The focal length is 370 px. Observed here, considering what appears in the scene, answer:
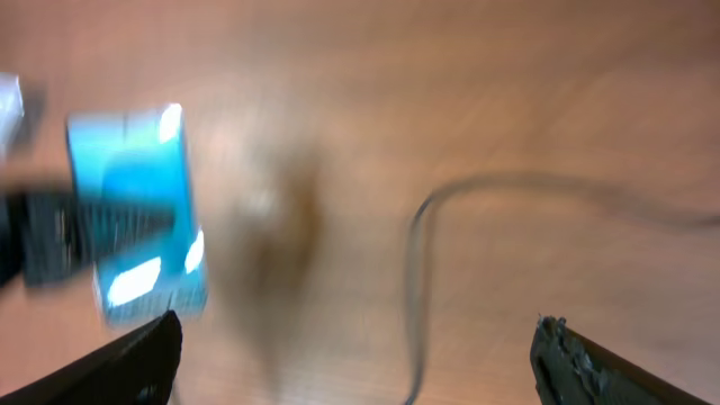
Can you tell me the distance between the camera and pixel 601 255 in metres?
0.25

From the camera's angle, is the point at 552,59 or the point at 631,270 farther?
the point at 552,59

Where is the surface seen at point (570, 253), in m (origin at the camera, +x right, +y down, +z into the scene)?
(0.153, 0.037, 0.259)

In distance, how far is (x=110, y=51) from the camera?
44.0cm

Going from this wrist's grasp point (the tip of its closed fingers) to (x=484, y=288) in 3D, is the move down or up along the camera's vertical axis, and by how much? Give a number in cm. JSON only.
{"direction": "down", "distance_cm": 3.2}

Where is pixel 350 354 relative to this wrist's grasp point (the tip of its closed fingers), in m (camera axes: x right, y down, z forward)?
(-0.005, 0.096, 0.217)

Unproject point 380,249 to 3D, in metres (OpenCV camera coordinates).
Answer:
(0.020, 0.040, 0.308)

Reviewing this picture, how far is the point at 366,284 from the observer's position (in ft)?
1.02

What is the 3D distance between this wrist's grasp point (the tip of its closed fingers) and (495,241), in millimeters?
211

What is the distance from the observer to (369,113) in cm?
31.9

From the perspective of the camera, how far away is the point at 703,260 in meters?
0.23

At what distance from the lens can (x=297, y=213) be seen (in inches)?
13.27

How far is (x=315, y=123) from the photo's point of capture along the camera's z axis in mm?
336

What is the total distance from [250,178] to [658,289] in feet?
1.10

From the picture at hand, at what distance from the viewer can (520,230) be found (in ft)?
0.89

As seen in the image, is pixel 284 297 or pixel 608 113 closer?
pixel 608 113

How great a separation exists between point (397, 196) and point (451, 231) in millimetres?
52

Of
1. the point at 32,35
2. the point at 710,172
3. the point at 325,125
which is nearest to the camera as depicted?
the point at 710,172

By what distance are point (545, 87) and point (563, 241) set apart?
4.53 inches

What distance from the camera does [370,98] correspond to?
31.9cm

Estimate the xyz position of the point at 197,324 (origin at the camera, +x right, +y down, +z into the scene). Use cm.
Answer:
(-16.2, 12.5, 36.8)

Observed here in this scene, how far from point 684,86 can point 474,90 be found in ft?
0.44

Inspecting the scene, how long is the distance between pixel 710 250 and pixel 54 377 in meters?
0.33

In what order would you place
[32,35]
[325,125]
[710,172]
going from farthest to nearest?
[32,35], [325,125], [710,172]

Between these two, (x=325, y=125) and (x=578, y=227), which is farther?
(x=325, y=125)

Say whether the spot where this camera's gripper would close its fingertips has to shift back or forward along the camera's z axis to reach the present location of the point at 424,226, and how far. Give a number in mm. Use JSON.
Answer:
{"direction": "forward", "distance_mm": 202}

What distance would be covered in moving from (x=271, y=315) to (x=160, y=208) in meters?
0.15
